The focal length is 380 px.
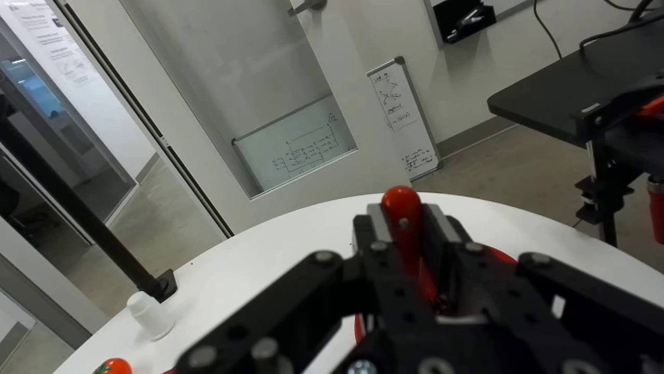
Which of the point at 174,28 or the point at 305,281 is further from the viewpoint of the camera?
the point at 174,28

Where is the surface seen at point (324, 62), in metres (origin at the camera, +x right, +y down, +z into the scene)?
(-0.027, -0.536, 1.633)

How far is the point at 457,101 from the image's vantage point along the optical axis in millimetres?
1981

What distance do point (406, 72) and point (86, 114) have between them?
10.807 ft

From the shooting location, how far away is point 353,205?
66.0cm

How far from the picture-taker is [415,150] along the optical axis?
2.01 metres

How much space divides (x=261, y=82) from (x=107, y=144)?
2.84m

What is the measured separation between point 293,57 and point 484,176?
105.1 centimetres

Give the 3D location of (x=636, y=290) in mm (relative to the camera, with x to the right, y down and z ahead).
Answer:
(272, 92, 340)

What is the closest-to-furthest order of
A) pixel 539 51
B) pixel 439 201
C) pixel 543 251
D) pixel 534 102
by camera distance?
pixel 543 251 → pixel 534 102 → pixel 439 201 → pixel 539 51

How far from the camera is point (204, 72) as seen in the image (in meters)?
1.72

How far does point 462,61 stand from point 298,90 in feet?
2.71

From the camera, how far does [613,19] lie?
185.5 cm

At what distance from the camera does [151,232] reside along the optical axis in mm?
2940

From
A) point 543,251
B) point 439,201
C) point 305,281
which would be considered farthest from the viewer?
point 439,201

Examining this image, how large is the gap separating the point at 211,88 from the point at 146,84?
0.914 ft

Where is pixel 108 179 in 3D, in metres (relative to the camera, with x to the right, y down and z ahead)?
(-2.348, -0.082, 4.023)

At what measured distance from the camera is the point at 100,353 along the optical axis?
0.64 meters

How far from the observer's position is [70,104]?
11.735 feet

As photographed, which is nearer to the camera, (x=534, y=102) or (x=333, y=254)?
(x=333, y=254)

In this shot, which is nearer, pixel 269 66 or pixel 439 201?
pixel 439 201

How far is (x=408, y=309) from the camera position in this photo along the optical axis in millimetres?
92

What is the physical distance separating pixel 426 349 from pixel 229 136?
6.214ft
